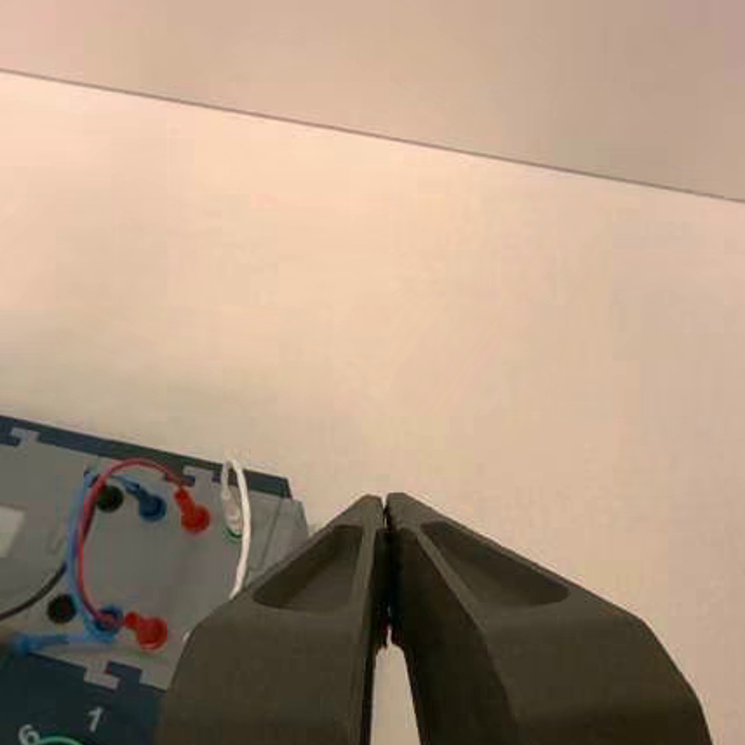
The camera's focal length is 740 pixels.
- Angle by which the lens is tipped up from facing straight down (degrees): 32
